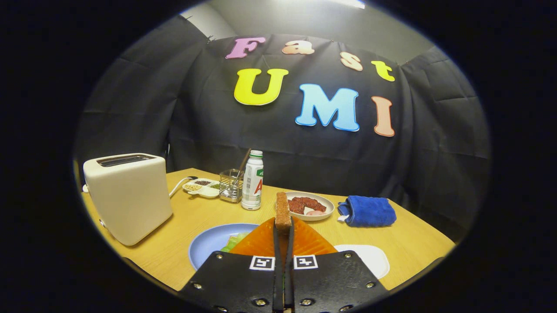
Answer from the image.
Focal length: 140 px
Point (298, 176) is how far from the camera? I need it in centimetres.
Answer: around 78.1 centimetres
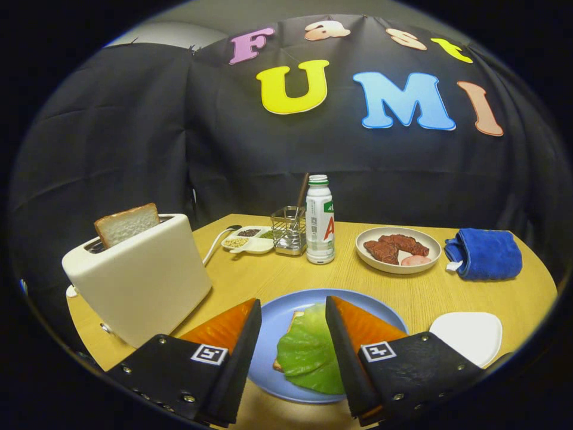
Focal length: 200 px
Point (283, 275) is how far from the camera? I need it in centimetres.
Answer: around 39.8 centimetres
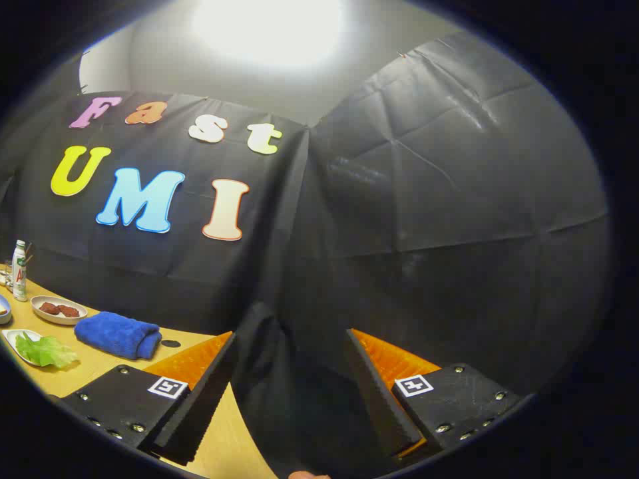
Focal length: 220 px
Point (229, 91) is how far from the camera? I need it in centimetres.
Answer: around 106.1 centimetres
